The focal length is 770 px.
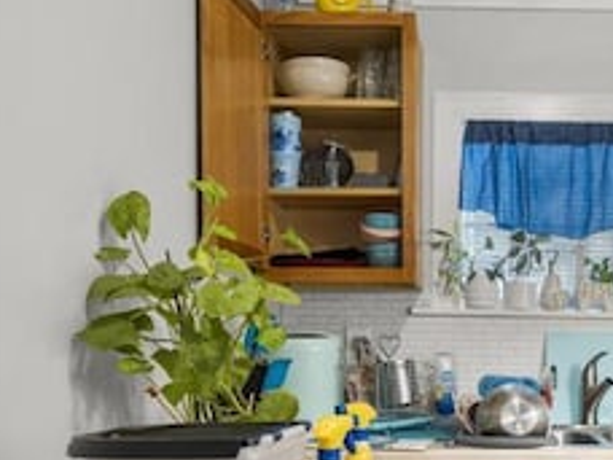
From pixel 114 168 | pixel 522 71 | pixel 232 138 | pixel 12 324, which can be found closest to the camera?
pixel 12 324

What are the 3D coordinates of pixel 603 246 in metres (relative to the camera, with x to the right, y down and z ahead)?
(1.07, 0.04, 2.67)

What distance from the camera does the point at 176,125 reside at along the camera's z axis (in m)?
2.09

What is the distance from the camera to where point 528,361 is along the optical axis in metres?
2.64

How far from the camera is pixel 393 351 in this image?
9.04ft

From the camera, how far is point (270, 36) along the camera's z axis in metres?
2.77

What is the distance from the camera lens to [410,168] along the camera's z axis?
2573mm

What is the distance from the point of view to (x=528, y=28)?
2831 millimetres

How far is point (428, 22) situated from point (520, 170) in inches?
24.4

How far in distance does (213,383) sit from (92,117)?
1.96 ft

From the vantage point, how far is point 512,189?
2.76 m

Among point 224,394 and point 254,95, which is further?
point 254,95

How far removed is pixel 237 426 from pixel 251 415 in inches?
14.4

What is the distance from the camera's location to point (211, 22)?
226cm

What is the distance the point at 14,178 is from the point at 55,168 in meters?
0.12

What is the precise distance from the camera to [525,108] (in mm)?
2811

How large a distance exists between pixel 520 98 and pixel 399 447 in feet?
4.57

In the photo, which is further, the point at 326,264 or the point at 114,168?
the point at 326,264

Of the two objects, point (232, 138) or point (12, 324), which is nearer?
point (12, 324)

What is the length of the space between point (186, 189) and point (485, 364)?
1189 mm

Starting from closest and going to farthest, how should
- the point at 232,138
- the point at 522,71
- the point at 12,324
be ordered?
the point at 12,324 → the point at 232,138 → the point at 522,71

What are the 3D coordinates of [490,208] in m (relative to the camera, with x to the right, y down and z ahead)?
(0.66, -0.08, 2.77)

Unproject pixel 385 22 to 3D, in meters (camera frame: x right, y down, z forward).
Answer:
(0.28, -0.65, 2.64)
